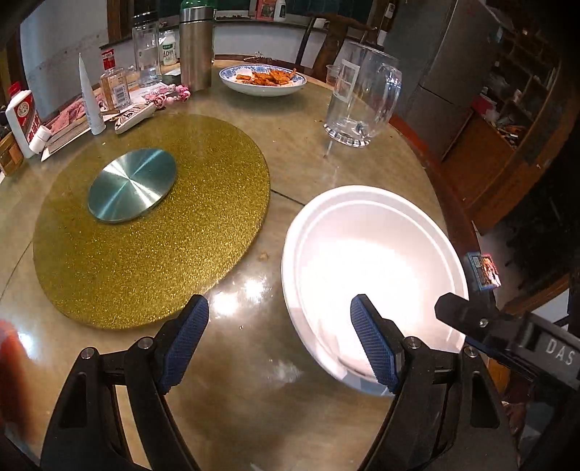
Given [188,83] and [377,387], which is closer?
[377,387]

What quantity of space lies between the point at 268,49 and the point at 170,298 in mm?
1591

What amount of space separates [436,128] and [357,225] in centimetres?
148.9

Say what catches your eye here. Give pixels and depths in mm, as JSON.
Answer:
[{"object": "glittery gold turntable", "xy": [152, 221], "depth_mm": 197}, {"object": "glossy stone bench", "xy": [297, 138], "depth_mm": 332}, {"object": "white plate", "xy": [373, 254], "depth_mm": 189}]

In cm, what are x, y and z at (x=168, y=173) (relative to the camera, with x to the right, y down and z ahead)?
(-12.6, -7.4, 22.7)

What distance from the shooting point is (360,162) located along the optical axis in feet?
1.072

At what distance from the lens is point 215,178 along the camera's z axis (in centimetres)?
23.7

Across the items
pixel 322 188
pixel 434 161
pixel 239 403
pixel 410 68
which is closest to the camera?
pixel 239 403

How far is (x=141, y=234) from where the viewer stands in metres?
0.188

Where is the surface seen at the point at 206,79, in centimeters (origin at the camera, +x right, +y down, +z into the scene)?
(-14.9, -32.1, 35.3)

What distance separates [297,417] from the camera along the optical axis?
14.3 centimetres

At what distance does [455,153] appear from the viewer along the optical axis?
4.039 feet

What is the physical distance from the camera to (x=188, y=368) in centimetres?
15.3

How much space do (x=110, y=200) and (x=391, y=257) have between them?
0.298 metres

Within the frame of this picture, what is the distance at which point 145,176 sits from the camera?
21.8cm

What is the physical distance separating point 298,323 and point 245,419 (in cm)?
11.7

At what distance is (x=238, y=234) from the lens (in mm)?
205

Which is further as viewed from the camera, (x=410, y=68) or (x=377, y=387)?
(x=410, y=68)
